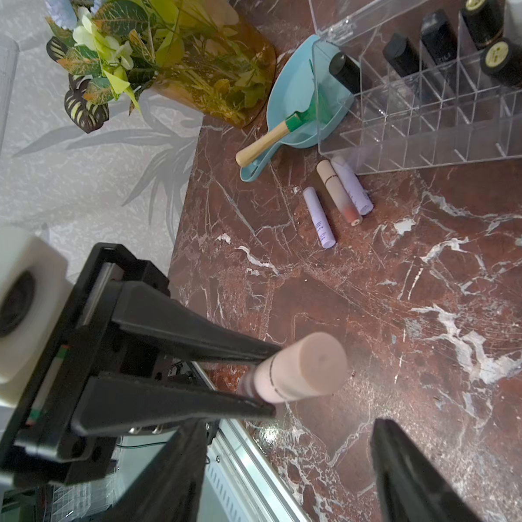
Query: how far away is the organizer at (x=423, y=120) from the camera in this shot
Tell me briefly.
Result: 0.292 meters or so.
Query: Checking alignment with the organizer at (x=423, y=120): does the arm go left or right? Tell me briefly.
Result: My answer: right.
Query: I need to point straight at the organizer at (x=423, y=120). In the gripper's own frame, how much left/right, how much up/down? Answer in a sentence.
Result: The alignment correction needed for the organizer at (x=423, y=120) in the gripper frame is 0.133 meters to the right and 0.075 meters up.
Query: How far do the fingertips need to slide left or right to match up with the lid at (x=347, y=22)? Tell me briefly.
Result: For the lid at (x=347, y=22): 0.050 meters to the right.
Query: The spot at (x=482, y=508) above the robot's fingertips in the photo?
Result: No.
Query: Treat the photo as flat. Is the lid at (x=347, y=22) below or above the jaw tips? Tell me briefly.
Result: In the photo, the lid at (x=347, y=22) is above the jaw tips.
